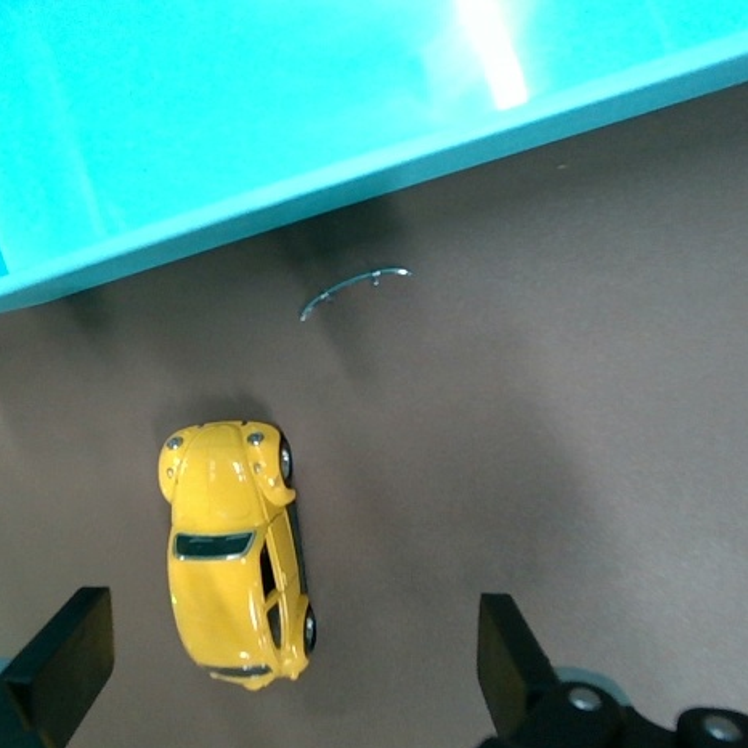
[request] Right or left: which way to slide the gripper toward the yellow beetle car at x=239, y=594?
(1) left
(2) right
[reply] 1
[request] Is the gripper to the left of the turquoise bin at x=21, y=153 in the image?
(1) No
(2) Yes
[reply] 1
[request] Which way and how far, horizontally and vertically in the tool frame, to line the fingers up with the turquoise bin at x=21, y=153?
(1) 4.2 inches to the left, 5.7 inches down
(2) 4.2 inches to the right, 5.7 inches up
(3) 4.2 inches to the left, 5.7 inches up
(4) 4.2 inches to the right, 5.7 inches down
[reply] 3
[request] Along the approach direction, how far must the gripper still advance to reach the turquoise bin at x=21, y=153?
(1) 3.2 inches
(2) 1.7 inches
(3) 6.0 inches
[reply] 1
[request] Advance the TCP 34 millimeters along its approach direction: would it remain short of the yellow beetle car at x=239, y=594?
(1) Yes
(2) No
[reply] 1
